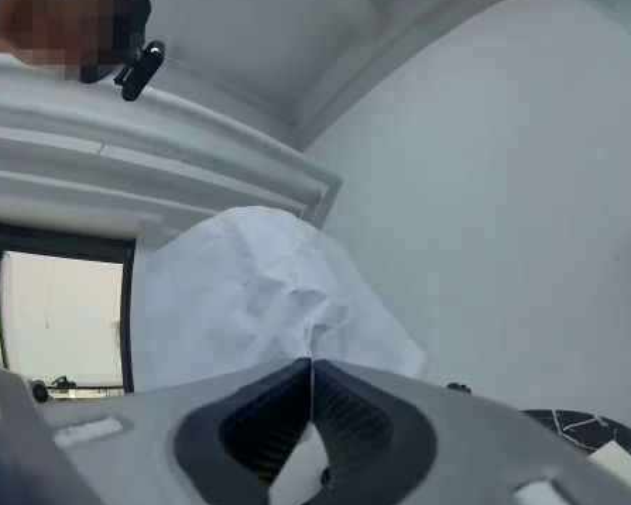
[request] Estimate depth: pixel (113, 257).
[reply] ~87.8 cm
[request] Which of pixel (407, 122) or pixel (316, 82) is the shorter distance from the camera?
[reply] pixel (407, 122)
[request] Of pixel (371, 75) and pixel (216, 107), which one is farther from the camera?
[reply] pixel (216, 107)
